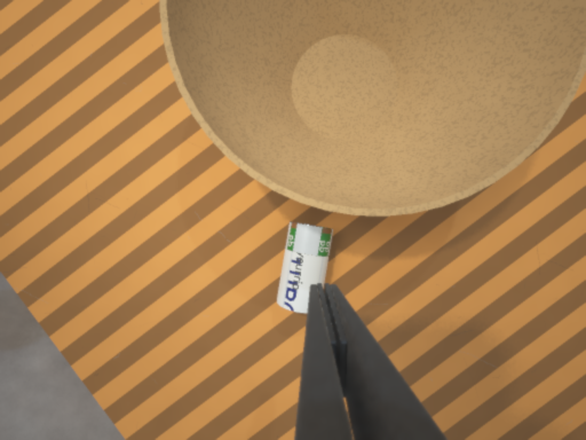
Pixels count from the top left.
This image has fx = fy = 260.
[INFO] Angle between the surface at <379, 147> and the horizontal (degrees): 47
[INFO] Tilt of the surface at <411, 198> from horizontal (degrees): 70
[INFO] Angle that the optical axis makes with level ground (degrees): 89
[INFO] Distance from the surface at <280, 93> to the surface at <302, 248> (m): 0.121
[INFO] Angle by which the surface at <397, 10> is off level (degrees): 48
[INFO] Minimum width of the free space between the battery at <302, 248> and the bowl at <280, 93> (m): 0.031
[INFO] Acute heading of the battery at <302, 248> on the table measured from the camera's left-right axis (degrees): 81
